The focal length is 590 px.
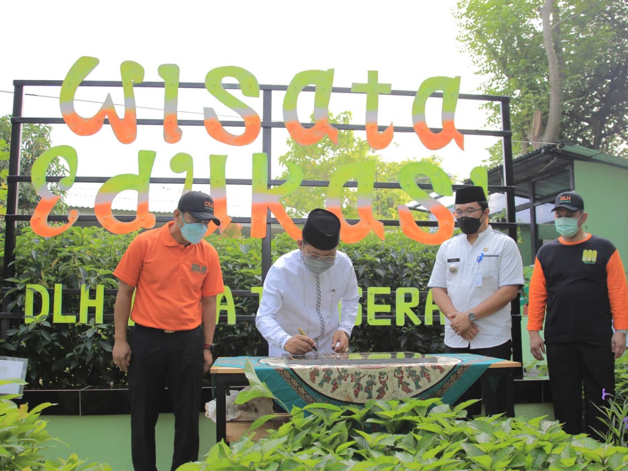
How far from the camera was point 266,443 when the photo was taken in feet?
4.98

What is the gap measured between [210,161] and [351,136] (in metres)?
14.0

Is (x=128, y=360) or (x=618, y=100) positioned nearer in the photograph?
(x=128, y=360)

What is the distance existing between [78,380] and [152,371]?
1052 millimetres

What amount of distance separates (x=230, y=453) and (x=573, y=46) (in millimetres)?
18209

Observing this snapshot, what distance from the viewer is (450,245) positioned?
3807 millimetres

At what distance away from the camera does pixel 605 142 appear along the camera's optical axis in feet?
59.0

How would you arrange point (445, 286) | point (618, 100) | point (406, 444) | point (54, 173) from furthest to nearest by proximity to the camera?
point (618, 100) → point (54, 173) → point (445, 286) → point (406, 444)

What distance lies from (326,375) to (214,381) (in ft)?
1.75

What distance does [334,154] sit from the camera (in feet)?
58.9

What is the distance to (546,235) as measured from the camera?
9.67 meters

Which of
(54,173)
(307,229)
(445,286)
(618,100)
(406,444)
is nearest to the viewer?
(406,444)

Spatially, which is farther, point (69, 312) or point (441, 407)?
point (69, 312)

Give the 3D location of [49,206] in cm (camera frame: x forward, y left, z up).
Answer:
(409, 180, 20)

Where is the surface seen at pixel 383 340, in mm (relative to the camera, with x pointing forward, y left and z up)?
(4328, -506, -767)

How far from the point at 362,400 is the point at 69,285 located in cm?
254

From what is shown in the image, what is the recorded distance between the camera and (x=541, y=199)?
975cm

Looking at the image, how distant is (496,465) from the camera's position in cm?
143

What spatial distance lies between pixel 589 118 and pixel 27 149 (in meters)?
15.6

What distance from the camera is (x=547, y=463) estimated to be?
4.97 ft

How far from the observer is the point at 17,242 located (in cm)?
421

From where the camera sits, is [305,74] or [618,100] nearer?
[305,74]

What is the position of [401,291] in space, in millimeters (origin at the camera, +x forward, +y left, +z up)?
(4115, -612, -388)
